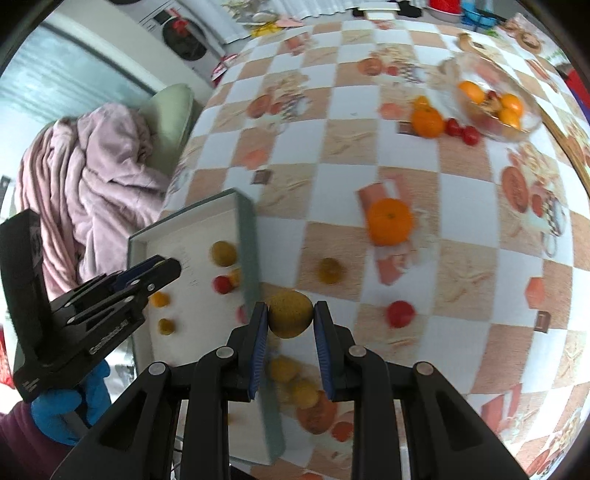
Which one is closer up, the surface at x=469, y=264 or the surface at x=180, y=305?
The surface at x=469, y=264.
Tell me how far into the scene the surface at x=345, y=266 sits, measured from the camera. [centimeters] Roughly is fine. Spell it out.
Twenty centimetres.
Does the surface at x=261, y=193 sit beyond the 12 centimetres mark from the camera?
Yes.
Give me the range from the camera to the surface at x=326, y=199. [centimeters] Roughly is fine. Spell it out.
Twenty-one centimetres.
